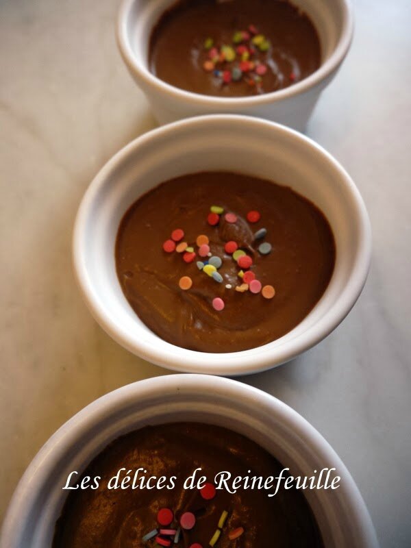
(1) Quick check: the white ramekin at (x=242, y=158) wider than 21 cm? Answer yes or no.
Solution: No
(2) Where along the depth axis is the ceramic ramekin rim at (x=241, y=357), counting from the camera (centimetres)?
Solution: 19.9 cm
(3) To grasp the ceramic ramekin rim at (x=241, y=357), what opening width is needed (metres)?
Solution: 0.083 m
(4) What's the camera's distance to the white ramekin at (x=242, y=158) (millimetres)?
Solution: 241 mm
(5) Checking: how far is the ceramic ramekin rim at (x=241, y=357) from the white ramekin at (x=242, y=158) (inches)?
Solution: 3.0 in
